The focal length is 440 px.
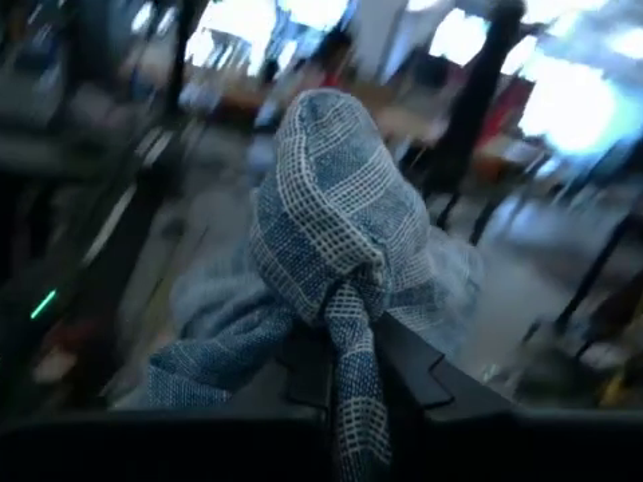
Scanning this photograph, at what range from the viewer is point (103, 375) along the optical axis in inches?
21.71

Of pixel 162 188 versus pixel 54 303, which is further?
pixel 162 188

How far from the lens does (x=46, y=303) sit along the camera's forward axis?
437 mm

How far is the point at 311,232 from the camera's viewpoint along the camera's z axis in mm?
91

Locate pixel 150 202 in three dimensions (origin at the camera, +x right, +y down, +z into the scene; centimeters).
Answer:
(-22.4, -5.0, 56.0)

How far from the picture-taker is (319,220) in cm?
9.1

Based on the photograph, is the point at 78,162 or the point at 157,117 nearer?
the point at 78,162

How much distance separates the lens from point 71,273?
0.456 m

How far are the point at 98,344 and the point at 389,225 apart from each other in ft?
1.789

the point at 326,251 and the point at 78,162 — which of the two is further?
the point at 78,162

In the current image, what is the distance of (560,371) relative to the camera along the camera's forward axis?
2351 millimetres

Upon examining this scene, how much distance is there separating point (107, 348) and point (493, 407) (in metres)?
0.581

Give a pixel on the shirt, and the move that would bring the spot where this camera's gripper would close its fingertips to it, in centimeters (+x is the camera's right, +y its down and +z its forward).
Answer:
(340, 311), offset (-0.2, -0.5, -2.3)

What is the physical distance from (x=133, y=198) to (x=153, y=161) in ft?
0.178

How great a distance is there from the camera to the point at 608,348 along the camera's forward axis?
244.4 cm

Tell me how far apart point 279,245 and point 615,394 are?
2753 millimetres

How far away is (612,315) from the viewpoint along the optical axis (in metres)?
2.514

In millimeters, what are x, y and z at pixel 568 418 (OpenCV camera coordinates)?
(20, 14, 36)
